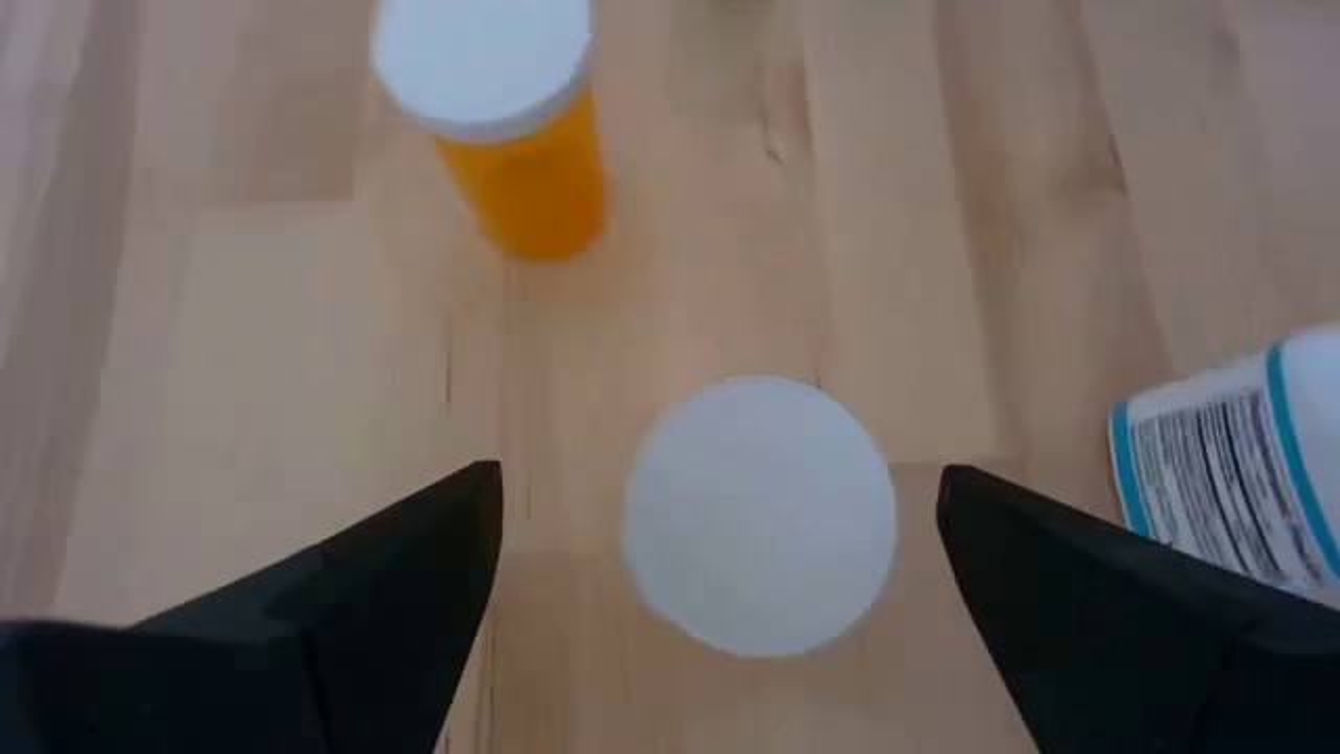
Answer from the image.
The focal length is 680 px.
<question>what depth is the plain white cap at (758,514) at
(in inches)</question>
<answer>Looks like 4.3 in.</answer>
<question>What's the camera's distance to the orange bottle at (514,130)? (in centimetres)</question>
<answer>Somewhere near 13.4 cm.</answer>
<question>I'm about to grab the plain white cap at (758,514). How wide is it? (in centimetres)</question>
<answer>About 4.3 cm.</answer>
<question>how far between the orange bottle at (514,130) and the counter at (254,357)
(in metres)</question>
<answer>Somewhere around 0.108 m.</answer>
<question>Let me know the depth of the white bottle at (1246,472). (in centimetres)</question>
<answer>The depth is 13.5 cm.</answer>
